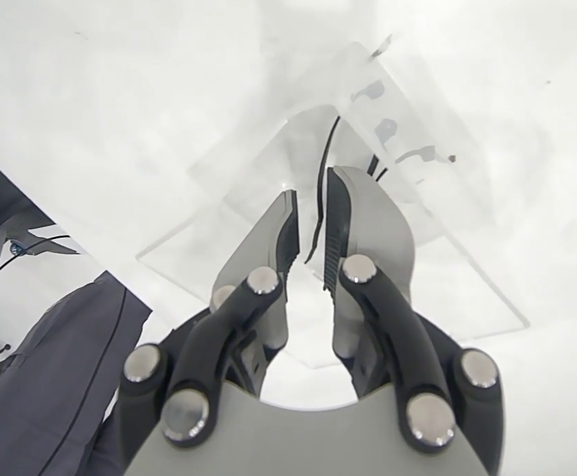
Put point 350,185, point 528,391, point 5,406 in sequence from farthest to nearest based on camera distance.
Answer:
1. point 5,406
2. point 528,391
3. point 350,185

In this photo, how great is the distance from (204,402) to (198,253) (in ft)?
0.41

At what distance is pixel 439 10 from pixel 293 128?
0.06 m

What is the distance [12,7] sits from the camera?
9.8 centimetres

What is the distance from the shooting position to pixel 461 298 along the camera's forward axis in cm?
16.4

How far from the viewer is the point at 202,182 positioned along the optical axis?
0.14m

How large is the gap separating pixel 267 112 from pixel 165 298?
0.17 meters

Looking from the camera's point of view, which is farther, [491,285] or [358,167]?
[491,285]

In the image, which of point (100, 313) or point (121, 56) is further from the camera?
point (100, 313)

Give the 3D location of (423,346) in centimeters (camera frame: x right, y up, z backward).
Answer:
(2.9, -2.3, -7.3)

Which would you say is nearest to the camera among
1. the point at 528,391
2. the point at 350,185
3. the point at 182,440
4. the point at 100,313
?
the point at 182,440

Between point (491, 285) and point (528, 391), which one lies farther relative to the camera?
point (528, 391)

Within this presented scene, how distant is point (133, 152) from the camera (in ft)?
0.45

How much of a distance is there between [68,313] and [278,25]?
30.30 inches

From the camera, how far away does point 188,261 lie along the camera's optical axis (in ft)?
0.63

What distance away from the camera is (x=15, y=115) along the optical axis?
135mm

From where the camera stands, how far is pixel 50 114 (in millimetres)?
130

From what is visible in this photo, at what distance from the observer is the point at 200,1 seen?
8.7 cm

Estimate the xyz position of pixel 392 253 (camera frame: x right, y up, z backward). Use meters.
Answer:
(0.031, -0.004, -0.096)

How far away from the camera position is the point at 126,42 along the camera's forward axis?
0.330 feet

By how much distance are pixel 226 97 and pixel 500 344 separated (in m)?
0.19

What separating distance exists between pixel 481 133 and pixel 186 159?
10.7cm

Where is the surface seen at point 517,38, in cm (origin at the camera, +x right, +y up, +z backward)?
(6.1, 5.2, -7.7)
